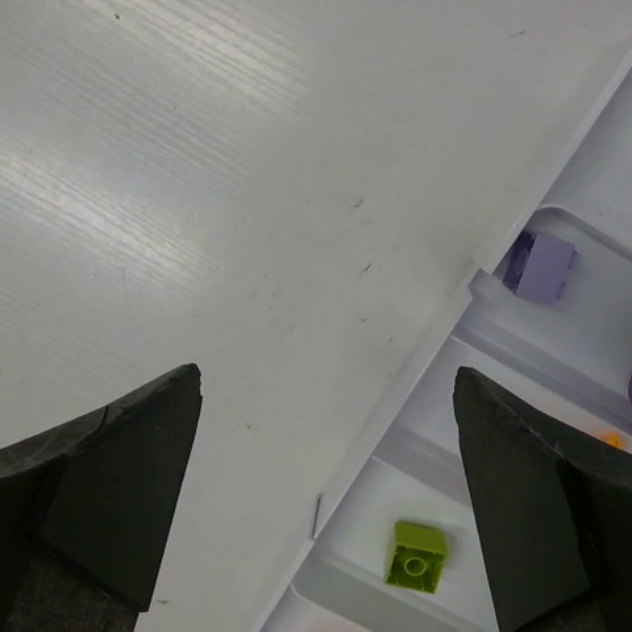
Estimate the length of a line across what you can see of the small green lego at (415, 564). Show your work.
Actual span ≈ 3.8 cm
Edge pixels: (410, 589), (423, 526)
Apparent span = √((423 - 410)² + (589 - 526)²) = 64 px
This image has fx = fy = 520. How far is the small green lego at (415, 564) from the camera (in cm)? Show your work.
Depth = focal length · actual span / apparent span = 520 · 3.8 / 64 = 30.9 cm
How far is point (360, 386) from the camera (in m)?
0.308
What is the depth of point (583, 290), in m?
0.280
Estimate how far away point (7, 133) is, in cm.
28.5
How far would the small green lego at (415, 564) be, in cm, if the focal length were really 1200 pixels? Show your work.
Depth = focal length · actual span / apparent span = 1200 · 3.8 / 64 = 71.2 cm
